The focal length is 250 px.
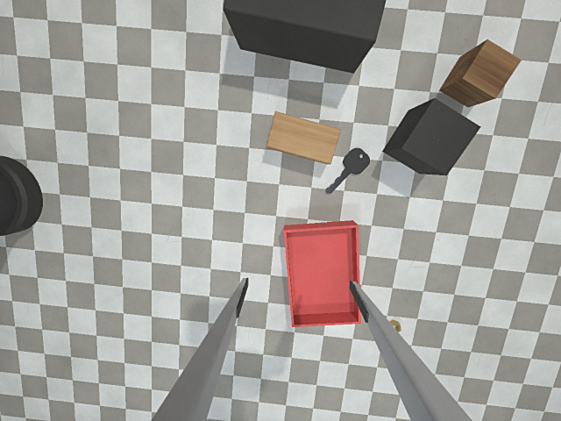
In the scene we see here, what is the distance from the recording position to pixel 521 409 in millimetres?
312

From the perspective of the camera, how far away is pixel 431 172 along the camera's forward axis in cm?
23.5

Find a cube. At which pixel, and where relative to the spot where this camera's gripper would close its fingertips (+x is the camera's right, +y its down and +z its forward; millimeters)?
[431, 138], offset (118, -112, 44)

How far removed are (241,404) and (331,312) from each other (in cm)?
17.9

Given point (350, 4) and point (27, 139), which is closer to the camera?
point (350, 4)

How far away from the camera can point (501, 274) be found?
0.281 m

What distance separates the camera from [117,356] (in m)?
0.322

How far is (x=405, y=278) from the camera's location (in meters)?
0.287

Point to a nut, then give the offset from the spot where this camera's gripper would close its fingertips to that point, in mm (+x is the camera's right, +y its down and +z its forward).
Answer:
[397, 325], offset (125, 86, 121)

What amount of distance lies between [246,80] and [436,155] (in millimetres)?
195

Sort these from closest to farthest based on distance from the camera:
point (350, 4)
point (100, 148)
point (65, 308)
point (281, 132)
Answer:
point (350, 4) → point (281, 132) → point (100, 148) → point (65, 308)

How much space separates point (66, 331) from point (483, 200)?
0.524 metres

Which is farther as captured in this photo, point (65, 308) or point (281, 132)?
point (65, 308)

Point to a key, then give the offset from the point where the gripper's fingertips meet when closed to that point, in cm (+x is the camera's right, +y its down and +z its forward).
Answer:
[351, 167], offset (6.3, -9.6, 9.4)

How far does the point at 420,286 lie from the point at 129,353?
37.2 cm

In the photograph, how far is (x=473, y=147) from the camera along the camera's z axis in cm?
25.8

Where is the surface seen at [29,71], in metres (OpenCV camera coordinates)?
(-0.266, -0.147, 0.262)

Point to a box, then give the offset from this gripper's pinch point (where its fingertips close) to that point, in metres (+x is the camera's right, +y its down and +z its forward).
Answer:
[308, 29], offset (0.008, -0.187, 0.019)

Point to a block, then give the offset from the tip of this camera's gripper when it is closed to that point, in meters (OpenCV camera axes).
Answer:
(303, 138), offset (0.010, -0.118, 0.067)

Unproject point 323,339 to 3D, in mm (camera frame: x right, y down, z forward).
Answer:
(54, 159, 305)

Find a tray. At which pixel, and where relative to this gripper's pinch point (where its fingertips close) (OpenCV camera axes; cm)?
(323,273), offset (3.7, 2.3, 11.7)

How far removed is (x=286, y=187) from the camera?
0.274 m

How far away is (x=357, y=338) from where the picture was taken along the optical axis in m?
0.303
